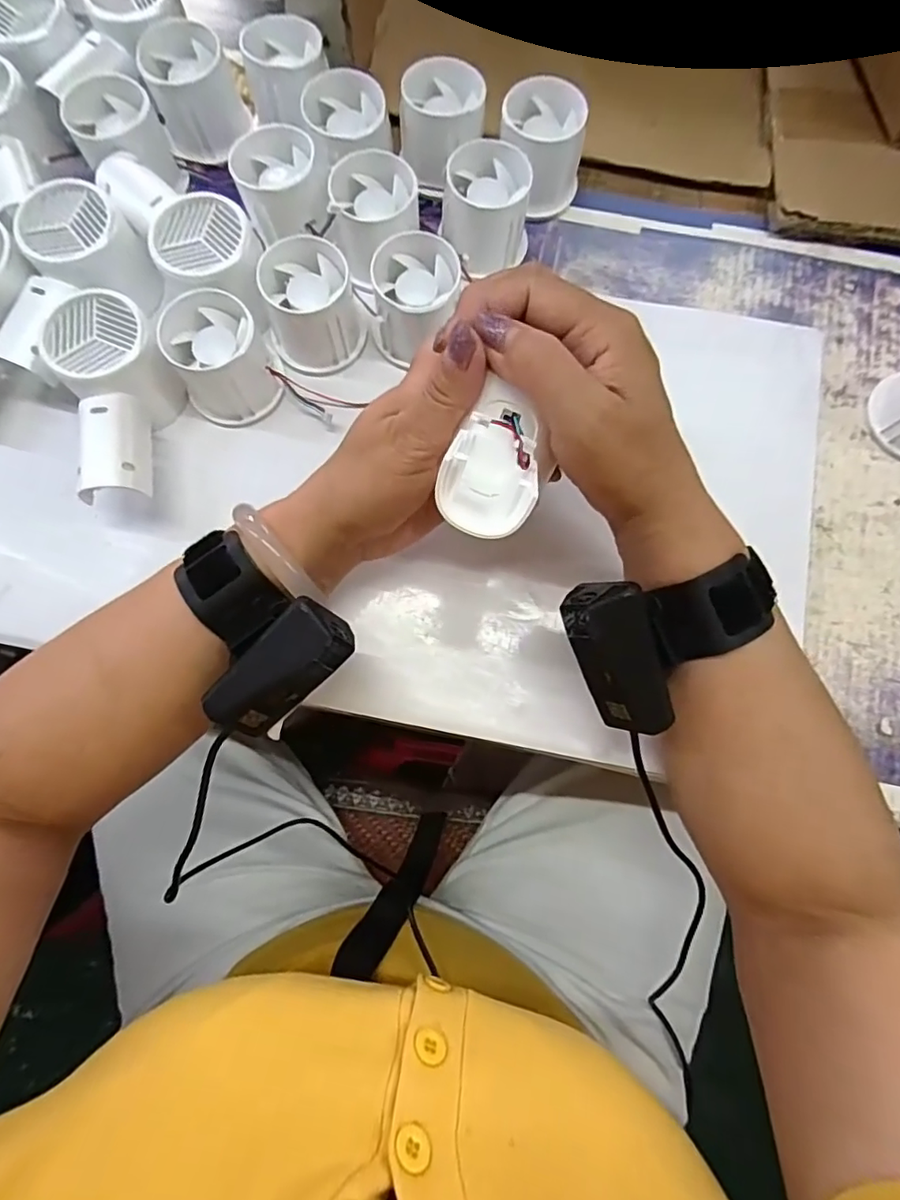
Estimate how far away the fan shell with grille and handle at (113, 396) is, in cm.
31.8
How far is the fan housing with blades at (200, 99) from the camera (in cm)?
36.4
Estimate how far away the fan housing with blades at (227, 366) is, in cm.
32.4
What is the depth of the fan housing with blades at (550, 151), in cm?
35.9
